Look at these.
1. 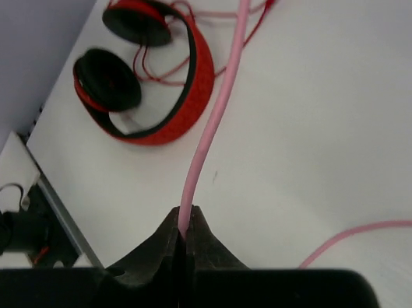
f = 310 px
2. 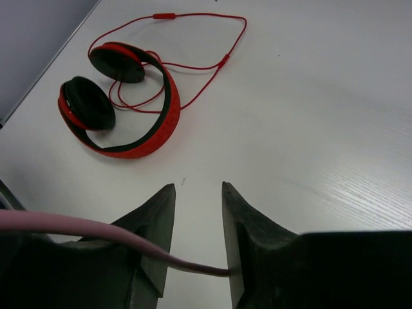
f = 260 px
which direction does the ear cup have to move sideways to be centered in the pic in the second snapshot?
Right.
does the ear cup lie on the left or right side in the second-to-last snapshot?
Left.
